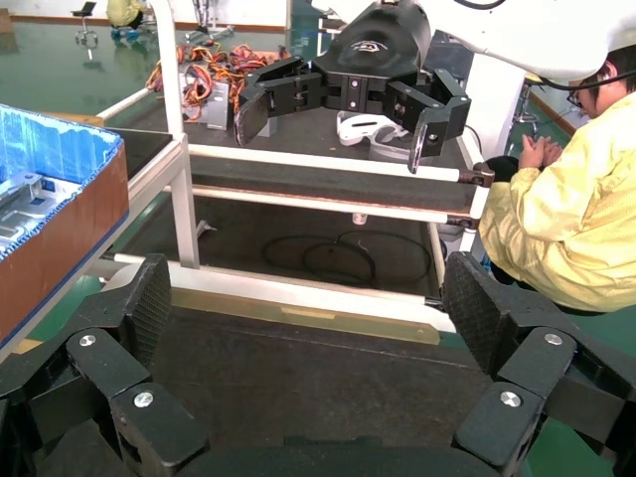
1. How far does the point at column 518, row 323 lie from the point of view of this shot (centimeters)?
About 11.8 centimeters.
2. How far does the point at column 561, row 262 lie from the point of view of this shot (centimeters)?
About 131.4 centimeters.
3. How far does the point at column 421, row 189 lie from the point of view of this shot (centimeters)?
About 107.3 centimeters.
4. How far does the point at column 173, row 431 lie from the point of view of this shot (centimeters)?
About 7.5 centimeters.
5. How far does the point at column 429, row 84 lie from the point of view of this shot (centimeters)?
About 31.8 centimeters.
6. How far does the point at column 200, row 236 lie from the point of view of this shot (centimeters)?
About 151.3 centimeters.
